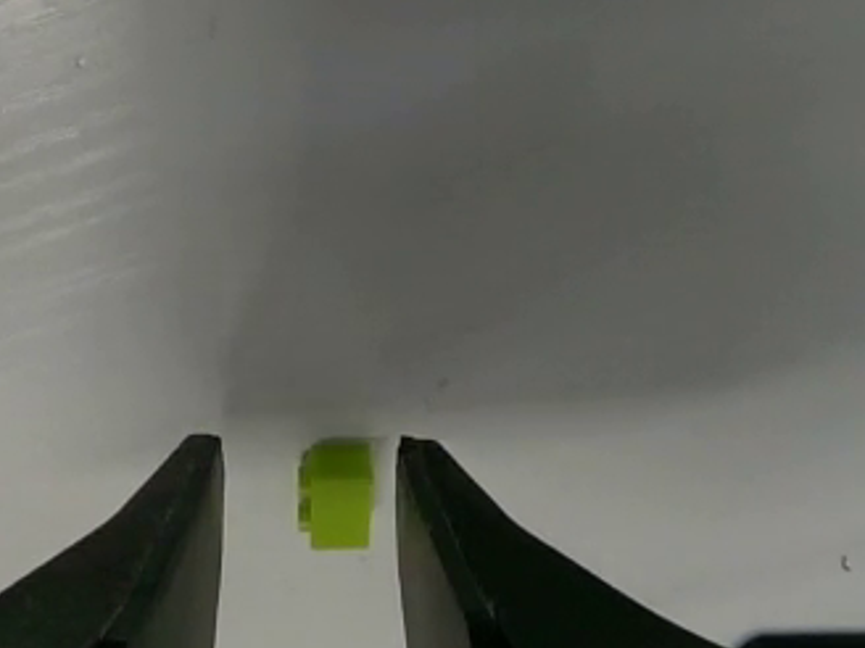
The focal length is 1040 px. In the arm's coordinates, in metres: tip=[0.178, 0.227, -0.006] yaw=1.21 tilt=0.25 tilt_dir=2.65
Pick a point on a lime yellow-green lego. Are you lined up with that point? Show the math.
Lime yellow-green lego: pixel (338, 478)
Spot straight below the gripper: (303, 397)
Offset right in the picture ~ 0.006 m
Offset up in the picture ~ -0.012 m
Picture right, in the arm's axes = (cos(yaw), sin(yaw)) = (cos(1.21), sin(1.21)) = (0.353, 0.936)
Picture up, in the arm's axes = (-sin(yaw), cos(yaw)) = (-0.936, 0.353)
Move = offset right * picture right + offset up * picture up = 0.006 * (0.353, 0.936) + (-0.012) * (-0.936, 0.353) = (0.013, 0.001) m
Target = tip + move = (0.178, 0.227) + (0.013, 0.001) = (0.191, 0.228) m
Distance to move = sqrt(0.013**2 + 0.001**2) = 0.013 m
Lined up (within 0.02 m)? 0.013 < 0.02, so yes
